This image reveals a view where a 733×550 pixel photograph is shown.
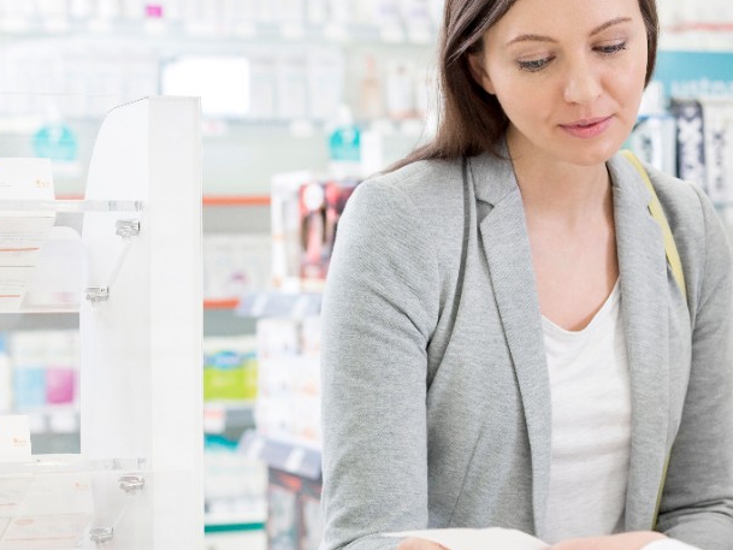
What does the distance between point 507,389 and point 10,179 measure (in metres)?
0.68

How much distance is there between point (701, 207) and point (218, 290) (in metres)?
3.80

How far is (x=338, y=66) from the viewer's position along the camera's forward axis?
6.02 m

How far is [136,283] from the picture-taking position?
1817 mm

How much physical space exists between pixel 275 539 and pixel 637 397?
2797 millimetres

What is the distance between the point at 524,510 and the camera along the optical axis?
1891 mm

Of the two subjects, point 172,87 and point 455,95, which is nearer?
point 455,95

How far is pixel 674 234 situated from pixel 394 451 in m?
0.62

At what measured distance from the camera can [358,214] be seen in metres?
1.92

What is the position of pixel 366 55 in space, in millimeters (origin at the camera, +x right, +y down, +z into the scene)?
(2, -946, 6218)

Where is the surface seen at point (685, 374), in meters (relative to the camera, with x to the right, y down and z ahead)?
(0.46, 0.15, 2.06)

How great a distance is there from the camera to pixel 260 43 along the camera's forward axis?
6031 millimetres

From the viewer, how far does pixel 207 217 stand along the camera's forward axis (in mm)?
6101

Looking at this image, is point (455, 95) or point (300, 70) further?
point (300, 70)

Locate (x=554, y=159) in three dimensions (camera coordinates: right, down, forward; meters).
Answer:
(0.27, -0.17, 2.07)

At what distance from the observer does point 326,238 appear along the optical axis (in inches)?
175

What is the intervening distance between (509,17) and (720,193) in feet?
12.1

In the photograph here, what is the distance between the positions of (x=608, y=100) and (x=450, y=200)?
25 cm

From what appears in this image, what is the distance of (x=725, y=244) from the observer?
2.19 m

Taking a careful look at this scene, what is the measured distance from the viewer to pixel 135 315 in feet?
5.97

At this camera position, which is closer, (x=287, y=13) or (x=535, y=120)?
(x=535, y=120)

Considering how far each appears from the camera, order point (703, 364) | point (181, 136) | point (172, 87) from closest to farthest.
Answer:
point (181, 136)
point (703, 364)
point (172, 87)

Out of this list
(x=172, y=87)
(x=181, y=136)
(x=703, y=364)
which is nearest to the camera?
(x=181, y=136)
